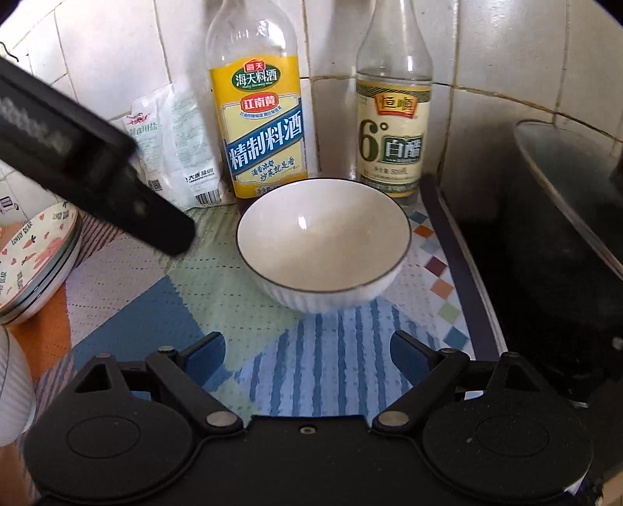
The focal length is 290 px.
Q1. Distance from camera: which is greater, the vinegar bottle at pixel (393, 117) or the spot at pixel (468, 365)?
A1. The vinegar bottle at pixel (393, 117).

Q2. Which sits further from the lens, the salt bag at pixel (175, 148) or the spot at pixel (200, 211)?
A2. The spot at pixel (200, 211).

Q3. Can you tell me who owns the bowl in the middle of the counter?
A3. I can't tell who owns the bowl from the picture.

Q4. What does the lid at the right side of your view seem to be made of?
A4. It seems to be made of glass with a metal rim.

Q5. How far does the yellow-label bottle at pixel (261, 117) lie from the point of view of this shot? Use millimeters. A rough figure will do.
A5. Approximately 218 millimetres.

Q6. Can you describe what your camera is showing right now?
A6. I see a kitchen counter with a patterned cover, holding bowls, two labelled bottles and a white bag against a tiled wall, with a black gripper in the foreground.

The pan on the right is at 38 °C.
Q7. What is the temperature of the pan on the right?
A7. The pan on the right is at 38 °C.

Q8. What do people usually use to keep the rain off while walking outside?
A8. An umbrella.

